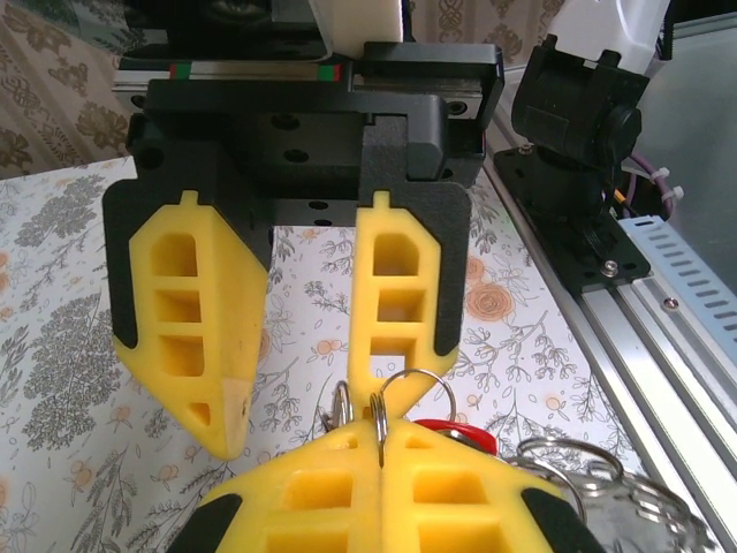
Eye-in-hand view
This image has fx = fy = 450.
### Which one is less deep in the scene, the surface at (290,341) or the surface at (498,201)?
the surface at (290,341)

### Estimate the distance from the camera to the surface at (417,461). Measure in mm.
72mm

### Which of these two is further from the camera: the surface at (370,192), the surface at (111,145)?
the surface at (111,145)

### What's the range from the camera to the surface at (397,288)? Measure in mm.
103mm

